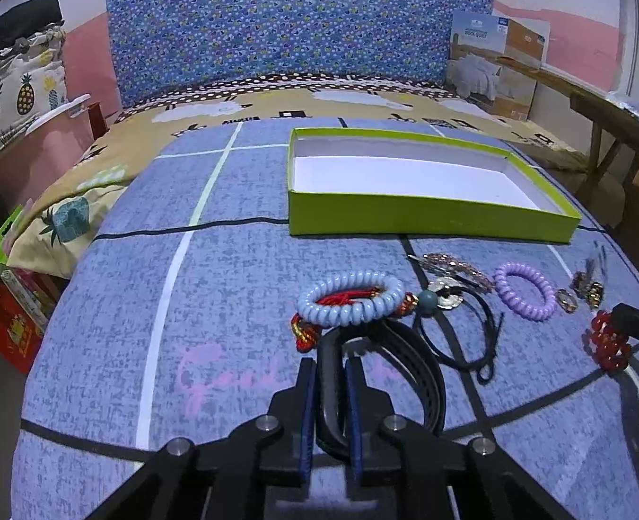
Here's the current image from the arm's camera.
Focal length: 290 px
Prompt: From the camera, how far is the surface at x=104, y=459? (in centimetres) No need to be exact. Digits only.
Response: 8

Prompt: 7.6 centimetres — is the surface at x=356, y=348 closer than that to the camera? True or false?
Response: False

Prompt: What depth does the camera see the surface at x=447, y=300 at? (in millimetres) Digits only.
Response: 157

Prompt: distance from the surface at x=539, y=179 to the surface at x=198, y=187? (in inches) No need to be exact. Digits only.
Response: 15

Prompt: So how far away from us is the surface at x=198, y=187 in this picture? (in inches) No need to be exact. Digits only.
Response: 10

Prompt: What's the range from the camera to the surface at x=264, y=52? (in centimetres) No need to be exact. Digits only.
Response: 109

